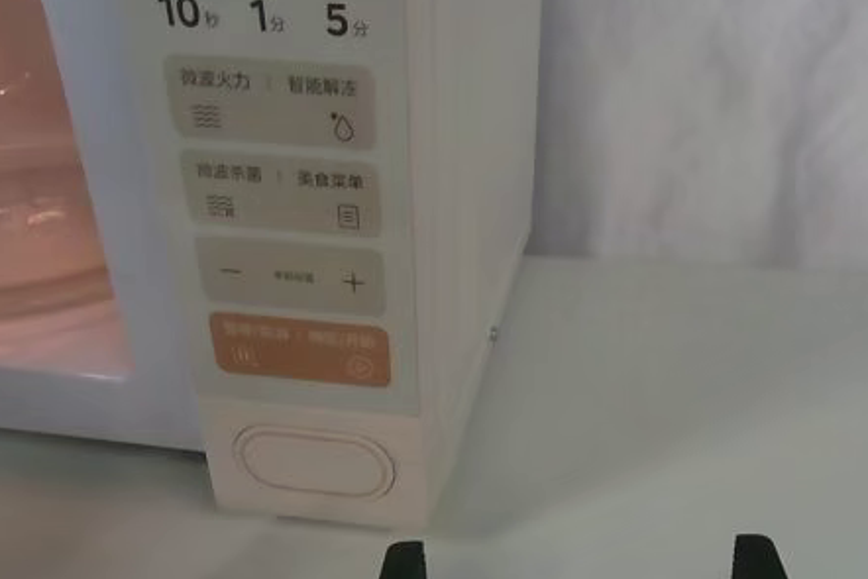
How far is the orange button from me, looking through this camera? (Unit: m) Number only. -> 0.246
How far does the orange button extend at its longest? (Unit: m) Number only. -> 0.058
